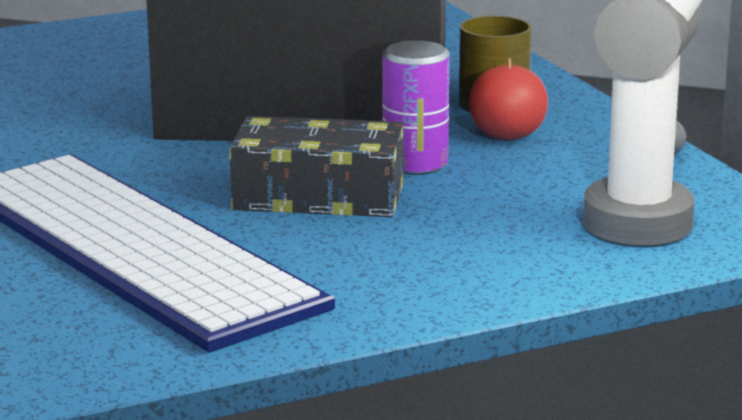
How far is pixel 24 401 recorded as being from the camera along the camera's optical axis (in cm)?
148.8

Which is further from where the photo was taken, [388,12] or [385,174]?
[388,12]

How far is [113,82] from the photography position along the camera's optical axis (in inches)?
86.04

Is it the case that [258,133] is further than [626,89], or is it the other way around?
[258,133]

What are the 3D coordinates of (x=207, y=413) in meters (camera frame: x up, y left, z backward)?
(-0.160, 0.129, -1.516)

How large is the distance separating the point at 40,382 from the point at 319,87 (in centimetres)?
57.3

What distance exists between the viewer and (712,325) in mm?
3714

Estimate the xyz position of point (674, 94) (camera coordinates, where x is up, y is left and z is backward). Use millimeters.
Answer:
(104, -273, -1728)

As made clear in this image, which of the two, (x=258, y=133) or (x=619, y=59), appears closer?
(x=619, y=59)

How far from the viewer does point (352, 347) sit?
157.0 centimetres

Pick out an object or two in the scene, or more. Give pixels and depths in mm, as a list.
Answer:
- keyboard [154,255]: 1701 mm

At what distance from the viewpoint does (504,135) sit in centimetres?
198.5

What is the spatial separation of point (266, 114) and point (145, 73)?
0.887 feet

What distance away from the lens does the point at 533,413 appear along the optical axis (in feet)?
11.130

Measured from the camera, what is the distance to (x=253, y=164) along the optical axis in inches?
71.52

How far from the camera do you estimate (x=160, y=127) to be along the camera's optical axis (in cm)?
201.0

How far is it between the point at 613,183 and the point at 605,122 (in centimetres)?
30.4

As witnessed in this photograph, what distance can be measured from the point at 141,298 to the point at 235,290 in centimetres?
8.0
